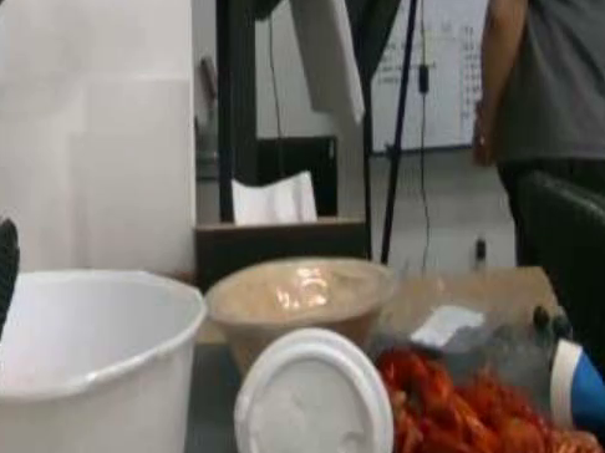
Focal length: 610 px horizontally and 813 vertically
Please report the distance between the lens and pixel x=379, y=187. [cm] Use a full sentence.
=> The distance between the lens and pixel x=379, y=187 is 293 cm.
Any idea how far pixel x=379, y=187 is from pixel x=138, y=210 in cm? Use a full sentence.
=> Between pixel x=379, y=187 and pixel x=138, y=210, the distance is 220 cm.
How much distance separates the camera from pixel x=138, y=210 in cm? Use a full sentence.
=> The z-distance from the camera to pixel x=138, y=210 is 81 cm.
